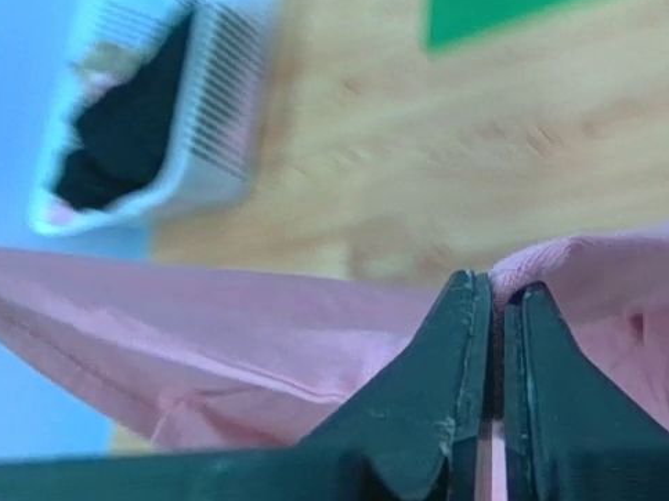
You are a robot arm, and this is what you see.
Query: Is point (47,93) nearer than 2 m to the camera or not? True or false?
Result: true
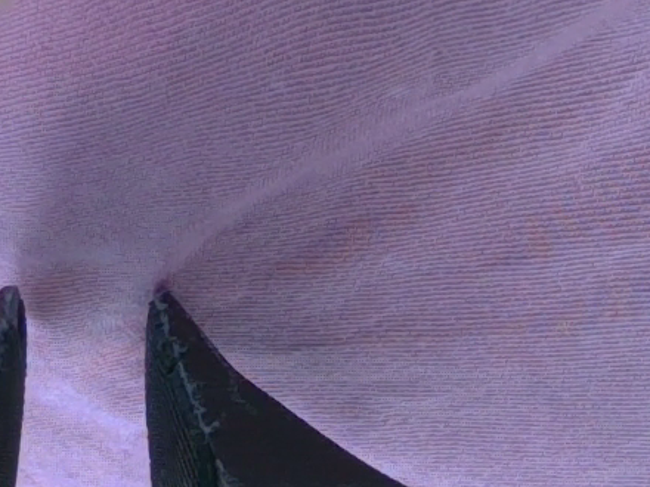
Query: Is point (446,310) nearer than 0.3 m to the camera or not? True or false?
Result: true
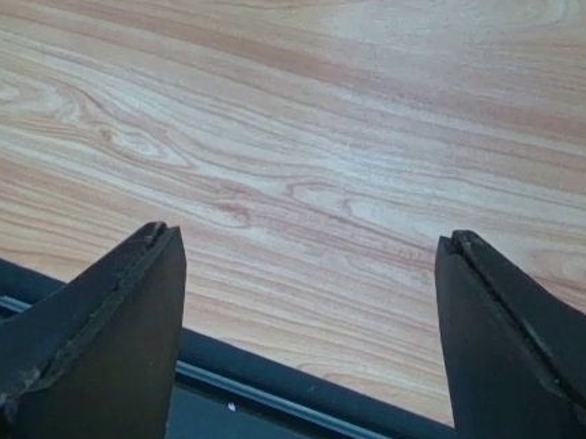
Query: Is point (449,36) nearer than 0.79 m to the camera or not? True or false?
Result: true
